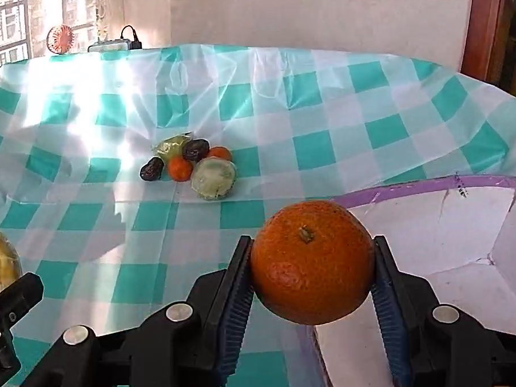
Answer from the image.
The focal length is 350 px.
**Question:** Measuring sideways from the dark round fruit at pixel (151,171), which edge of the frame, left or right, could a ruler reach in the shortest distance?
A: right B: left
**Answer:** B

**Question:** If you had to point to where the teal checked cloth at pixel (40,150) is, would you point right or left of centre?
A: left B: right
**Answer:** A

**Question:** Suppose the arm on whichever side of the frame is closer handles the dark round fruit at pixel (151,171). Is that the left-side arm?
A: yes B: no
**Answer:** A

